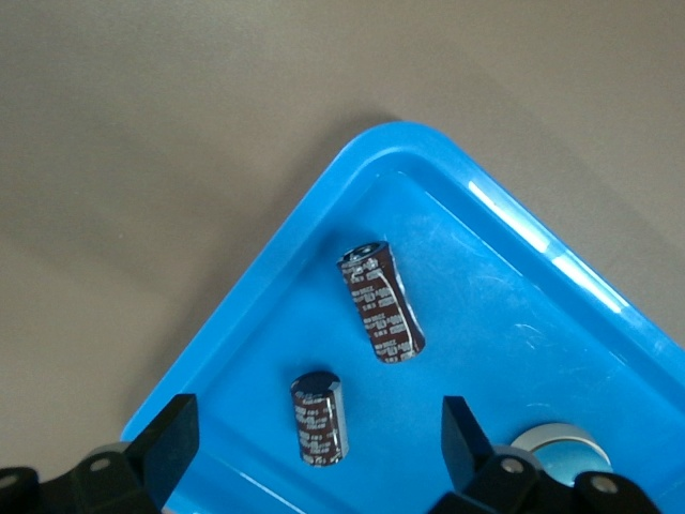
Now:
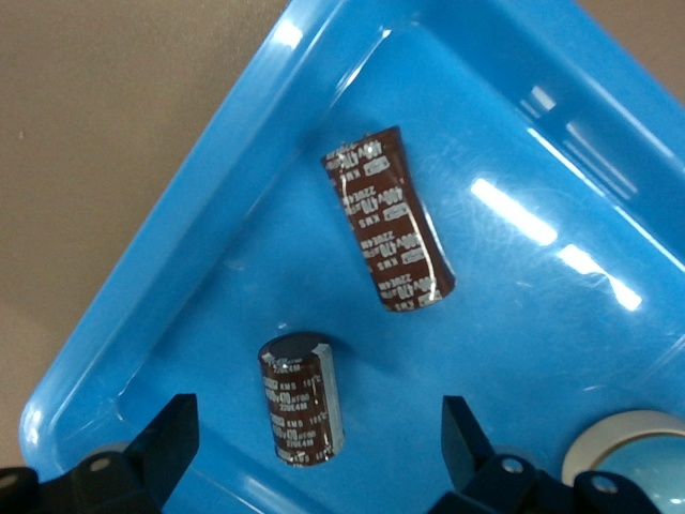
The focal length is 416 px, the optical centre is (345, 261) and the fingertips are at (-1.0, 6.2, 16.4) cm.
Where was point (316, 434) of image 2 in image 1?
[331, 444]
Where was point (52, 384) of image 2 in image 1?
[148, 411]
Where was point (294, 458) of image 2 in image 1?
[315, 461]
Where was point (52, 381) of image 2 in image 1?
[148, 408]
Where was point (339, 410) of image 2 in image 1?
[346, 427]
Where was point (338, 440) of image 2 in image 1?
[345, 448]
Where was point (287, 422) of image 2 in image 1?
[311, 436]
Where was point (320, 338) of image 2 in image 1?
[333, 377]
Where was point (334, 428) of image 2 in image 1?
[343, 440]
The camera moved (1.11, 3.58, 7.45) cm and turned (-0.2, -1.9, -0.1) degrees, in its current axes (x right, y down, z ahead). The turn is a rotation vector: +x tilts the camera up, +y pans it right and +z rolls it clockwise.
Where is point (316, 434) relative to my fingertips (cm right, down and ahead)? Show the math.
In image 1: (331, 444)
Lens distortion: small
With the camera's turn undone = (331, 444) rotated by (0.2, 1.9, 0.1) degrees = (344, 442)
Parallax in x = 344 - 316 = 28 px
Pixels from centre = 344 - 345 = -1 px
Depth = (focal length * move right - pixels from centre * move ahead) / parallax = (416 * 1.11 - (-1) * 7.45) / 28 = (461.76 - (-7.45)) / 28 = 469.21 / 28 = 16.8 cm
Right of the camera = (x - centre x) * depth / focal length = (316 - 345) * 16.8 / 416 = -1.2 cm
Down from the camera = (y - centre y) * depth / focal length = (434 - 261) * 16.8 / 416 = 7.0 cm
Offset = (right, down, depth) - fingertips = (-1.2, 7.0, 16.8) - (-1.0, 6.2, 16.4) = (-0.2, 0.8, 0.4) cm
If I closed now, would that point be between the fingertips? yes
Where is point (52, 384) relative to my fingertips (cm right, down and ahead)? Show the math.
In image 1: (148, 411)
Lens distortion: small
With the camera's turn undone = (148, 411) rotated by (0.2, 1.9, 0.1) degrees = (165, 407)
Parallax in x = 165 - 52 = 113 px
Pixels from centre = 165 - 345 = -180 px
Depth = (focal length * move right - pixels from centre * move ahead) / parallax = (416 * 1.11 - (-180) * 7.45) / 113 = (461.76 - (-1341)) / 113 = 1802.76 / 113 = 16.0 cm
Right of the camera = (x - centre x) * depth / focal length = (52 - 345) * 16.0 / 416 = -11.3 cm
Down from the camera = (y - centre y) * depth / focal length = (384 - 261) * 16.0 / 416 = 4.7 cm
Offset = (right, down, depth) - fingertips = (-11.3, 4.7, 16.0) - (-1.0, 6.2, 16.4) = (-10.3, -1.5, -0.4) cm
If I closed now, would that point be between the fingertips? no
